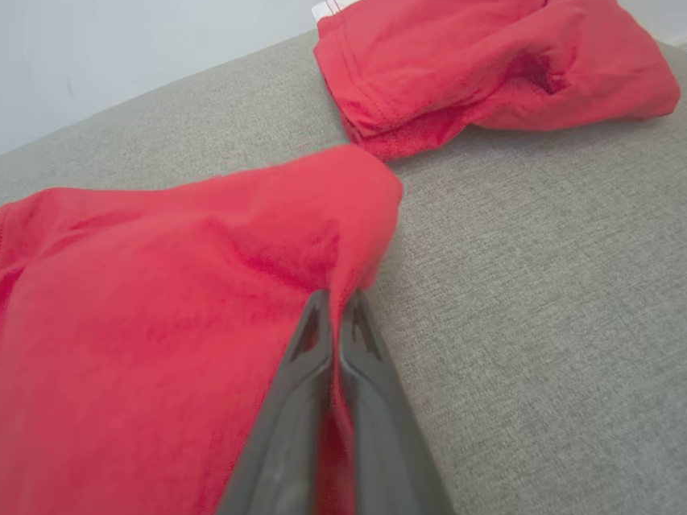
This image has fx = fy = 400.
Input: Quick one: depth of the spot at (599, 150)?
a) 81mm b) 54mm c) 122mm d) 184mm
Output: d
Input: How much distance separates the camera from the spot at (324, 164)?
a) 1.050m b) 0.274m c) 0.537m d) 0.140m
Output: d
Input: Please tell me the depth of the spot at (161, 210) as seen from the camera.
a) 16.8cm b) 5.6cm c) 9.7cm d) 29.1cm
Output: a
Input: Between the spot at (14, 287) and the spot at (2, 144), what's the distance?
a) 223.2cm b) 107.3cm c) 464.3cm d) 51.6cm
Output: d
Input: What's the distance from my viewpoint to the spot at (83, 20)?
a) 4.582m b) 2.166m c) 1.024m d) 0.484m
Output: d
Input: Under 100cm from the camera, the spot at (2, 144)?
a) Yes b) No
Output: a
